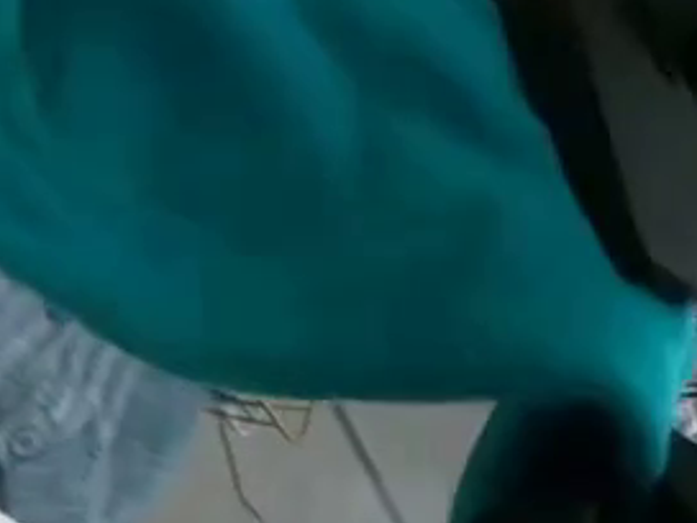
range to point (275, 496): 276.4 cm.
distance from camera to point (416, 93): 12.1 cm.
point (539, 380) z distance from camera: 9.4 cm.
lens-to-point (301, 149) distance: 12.0 cm.
point (662, 60) distance from lens: 11.6 cm.
point (349, 511) depth value: 330.5 cm.
distance point (539, 380) to point (185, 319): 4.8 cm.
